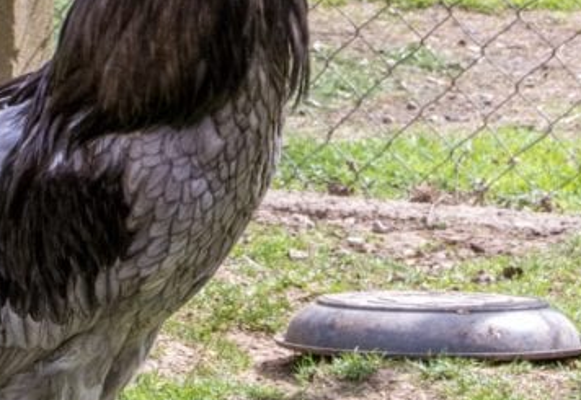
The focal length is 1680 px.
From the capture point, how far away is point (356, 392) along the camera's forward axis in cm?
488

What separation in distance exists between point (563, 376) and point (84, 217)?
1862mm

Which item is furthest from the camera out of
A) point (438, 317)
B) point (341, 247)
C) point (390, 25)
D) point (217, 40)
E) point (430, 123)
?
point (390, 25)

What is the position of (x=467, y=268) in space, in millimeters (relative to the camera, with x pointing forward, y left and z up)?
(5773, -599, -232)

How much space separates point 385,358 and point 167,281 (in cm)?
152

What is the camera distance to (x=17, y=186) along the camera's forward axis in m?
3.70

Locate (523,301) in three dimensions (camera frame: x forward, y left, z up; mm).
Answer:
(5155, -701, -306)

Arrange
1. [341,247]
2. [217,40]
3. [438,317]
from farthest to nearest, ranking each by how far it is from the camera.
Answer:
[341,247] > [438,317] > [217,40]

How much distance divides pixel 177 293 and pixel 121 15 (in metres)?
0.63

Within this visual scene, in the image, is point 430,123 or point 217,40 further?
point 430,123

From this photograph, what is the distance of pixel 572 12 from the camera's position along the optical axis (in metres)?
8.79

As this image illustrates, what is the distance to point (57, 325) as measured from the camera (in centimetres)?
372

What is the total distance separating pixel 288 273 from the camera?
5762 millimetres

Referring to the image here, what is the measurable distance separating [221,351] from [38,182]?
169 cm

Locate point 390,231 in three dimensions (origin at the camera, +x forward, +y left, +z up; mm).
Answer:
(6129, -362, -112)

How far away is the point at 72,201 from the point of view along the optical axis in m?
3.60

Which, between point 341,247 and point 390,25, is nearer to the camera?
point 341,247

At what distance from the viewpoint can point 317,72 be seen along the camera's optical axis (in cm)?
782

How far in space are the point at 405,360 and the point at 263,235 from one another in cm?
118

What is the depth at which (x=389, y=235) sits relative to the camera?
240 inches

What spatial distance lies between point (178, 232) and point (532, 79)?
4.52 metres

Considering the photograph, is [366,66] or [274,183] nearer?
[274,183]

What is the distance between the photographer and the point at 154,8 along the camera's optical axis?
11.6 feet
